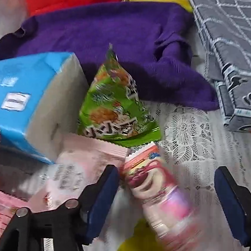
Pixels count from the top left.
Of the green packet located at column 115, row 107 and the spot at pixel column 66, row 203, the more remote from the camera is the green packet located at column 115, row 107.
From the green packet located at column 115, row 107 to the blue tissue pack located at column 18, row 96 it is 8cm.
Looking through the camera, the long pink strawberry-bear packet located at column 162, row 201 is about 9cm away.
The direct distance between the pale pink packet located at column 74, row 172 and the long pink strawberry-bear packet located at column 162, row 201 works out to 6cm.
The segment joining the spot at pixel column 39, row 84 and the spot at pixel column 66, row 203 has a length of 9cm.
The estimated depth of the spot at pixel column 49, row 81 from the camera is 12cm.
